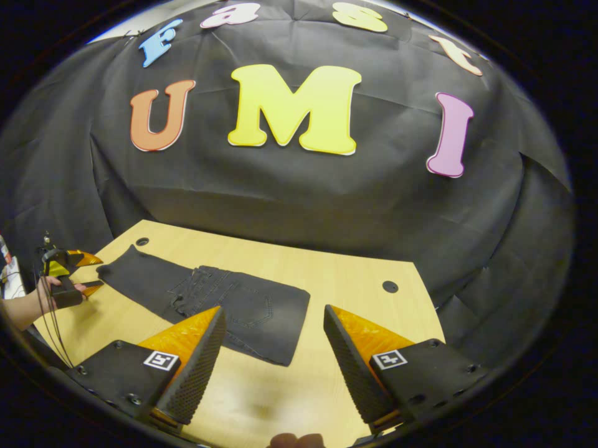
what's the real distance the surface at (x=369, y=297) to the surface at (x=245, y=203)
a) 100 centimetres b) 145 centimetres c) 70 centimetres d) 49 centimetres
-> d
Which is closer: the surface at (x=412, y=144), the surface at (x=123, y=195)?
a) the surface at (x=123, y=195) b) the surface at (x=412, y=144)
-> b
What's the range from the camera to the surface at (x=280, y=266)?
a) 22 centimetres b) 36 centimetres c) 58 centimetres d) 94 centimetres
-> c
